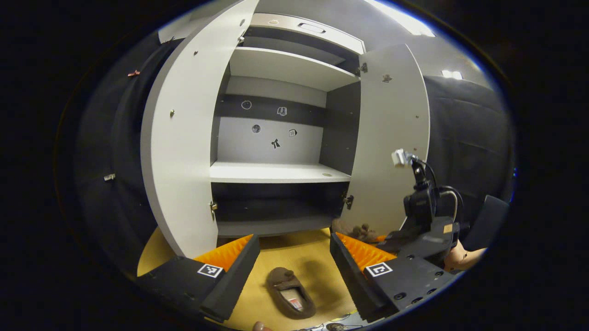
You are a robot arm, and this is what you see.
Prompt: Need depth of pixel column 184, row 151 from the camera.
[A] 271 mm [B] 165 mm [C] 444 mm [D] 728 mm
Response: B

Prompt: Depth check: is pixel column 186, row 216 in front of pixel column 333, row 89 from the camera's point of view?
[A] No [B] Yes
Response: B

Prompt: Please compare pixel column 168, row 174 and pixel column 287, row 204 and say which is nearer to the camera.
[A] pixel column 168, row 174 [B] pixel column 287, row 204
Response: A

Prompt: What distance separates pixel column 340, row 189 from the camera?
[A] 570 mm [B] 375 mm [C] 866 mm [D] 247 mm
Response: A

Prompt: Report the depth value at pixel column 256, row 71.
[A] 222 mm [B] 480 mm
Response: B

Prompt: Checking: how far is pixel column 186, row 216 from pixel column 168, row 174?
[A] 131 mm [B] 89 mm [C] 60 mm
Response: B

